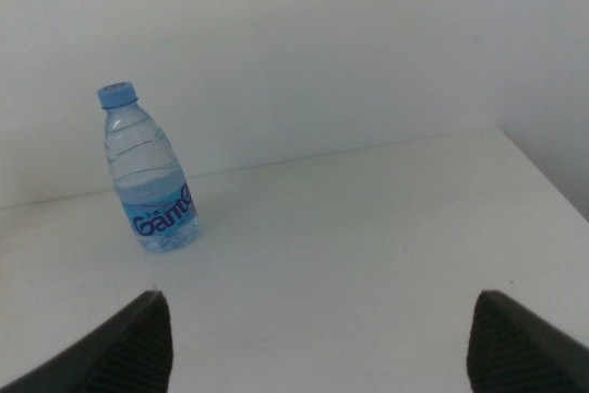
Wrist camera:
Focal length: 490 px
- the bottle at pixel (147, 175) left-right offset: Left: 0.145 m
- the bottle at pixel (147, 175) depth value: 0.466 m
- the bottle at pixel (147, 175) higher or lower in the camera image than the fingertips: Higher
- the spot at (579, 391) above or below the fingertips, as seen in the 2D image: Below
